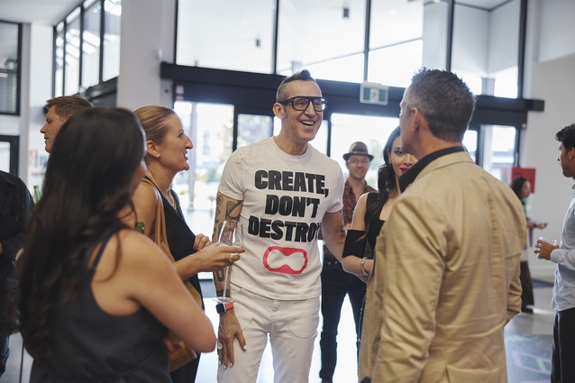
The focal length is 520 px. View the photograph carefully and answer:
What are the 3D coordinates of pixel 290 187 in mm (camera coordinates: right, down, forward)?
(13, -15, 2207)

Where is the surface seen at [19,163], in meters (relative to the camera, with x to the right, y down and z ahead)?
(-5.53, -0.58, 10.75)

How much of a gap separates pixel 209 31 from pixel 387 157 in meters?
5.36

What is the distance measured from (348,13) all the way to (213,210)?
368 centimetres

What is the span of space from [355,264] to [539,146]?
7.81 metres

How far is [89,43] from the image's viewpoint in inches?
354

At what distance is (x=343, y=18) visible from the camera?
7.99m

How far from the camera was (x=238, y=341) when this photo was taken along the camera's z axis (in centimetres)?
204

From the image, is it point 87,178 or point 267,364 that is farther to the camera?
point 267,364

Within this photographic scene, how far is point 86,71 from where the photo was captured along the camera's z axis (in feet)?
29.7

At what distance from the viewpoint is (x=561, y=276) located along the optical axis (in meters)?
2.70

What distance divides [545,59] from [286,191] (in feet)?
26.1

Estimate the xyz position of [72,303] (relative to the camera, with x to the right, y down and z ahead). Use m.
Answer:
(-0.45, 0.23, 1.09)

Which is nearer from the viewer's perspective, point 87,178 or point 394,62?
point 87,178

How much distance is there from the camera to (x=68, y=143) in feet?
3.57

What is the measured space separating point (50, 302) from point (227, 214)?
112 cm

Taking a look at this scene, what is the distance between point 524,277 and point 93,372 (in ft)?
18.3

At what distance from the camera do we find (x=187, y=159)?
208 cm

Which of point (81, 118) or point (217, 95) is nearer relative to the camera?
point (81, 118)

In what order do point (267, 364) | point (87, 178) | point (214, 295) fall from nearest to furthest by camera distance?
point (87, 178)
point (267, 364)
point (214, 295)

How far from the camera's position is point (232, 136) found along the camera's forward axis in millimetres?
7203

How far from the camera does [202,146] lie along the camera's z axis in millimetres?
7461

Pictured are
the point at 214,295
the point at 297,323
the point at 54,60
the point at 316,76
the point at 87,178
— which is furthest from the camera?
the point at 54,60
